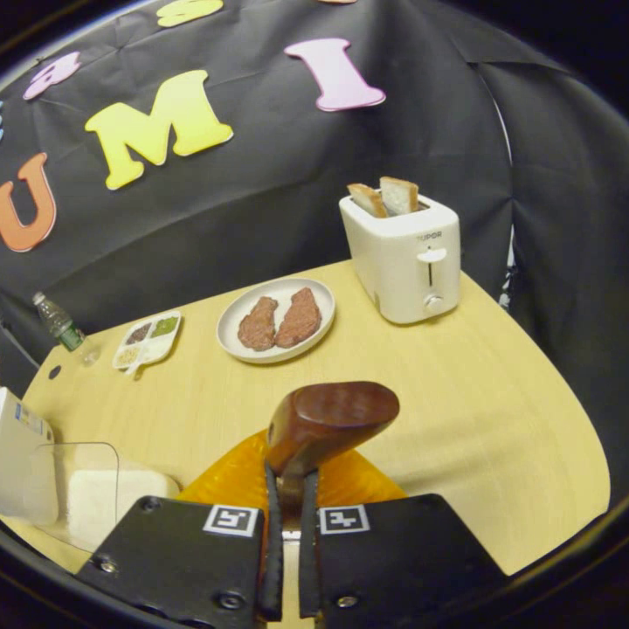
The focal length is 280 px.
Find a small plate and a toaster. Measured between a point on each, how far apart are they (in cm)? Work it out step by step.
Small plate: at (285, 286), depth ~ 55.2 cm
Toaster: at (405, 247), depth ~ 30.5 cm
Offset across the image ~ 14.6 cm
Depth offset = 55.2 - 30.5 = 24.7 cm
Distance = sqrt(offset across the image**2 + depth offset**2) = sqrt(14.6**2 + 24.7**2) = 28.7 cm
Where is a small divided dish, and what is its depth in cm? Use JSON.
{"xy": [148, 339], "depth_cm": 55.8}
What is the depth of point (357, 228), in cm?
37.5
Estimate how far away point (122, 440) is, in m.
0.358
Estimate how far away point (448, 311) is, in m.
0.383
